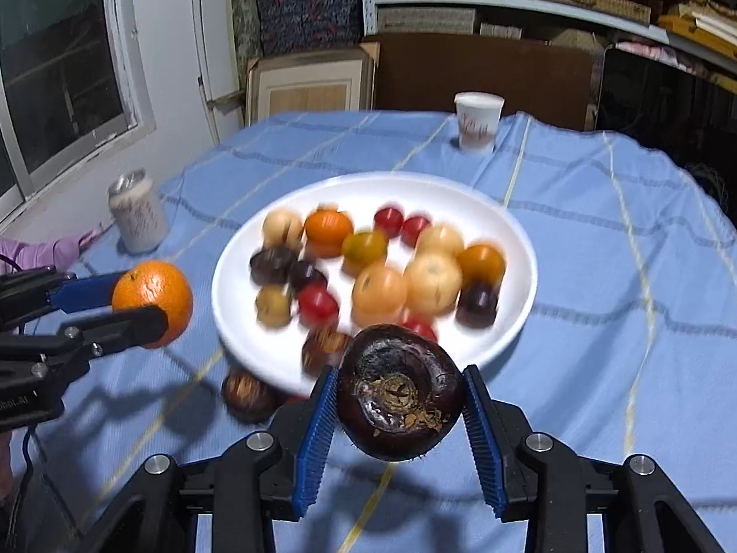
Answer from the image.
The straight-line distance between the white plate at (269, 354) and the can at (137, 209) is 10.2 inches.
Comparing how far the white plate and the dark brown fruit at (400, 387) are from the camera, the farther is the white plate.
From the paper cup at (478, 110) to the dark brown fruit at (400, 387) it is 17.9 inches.
Comparing the paper cup and the can, the smaller distance from the camera belongs to the can.
For the dark brown fruit at (400, 387), the width is 1.6 inches.
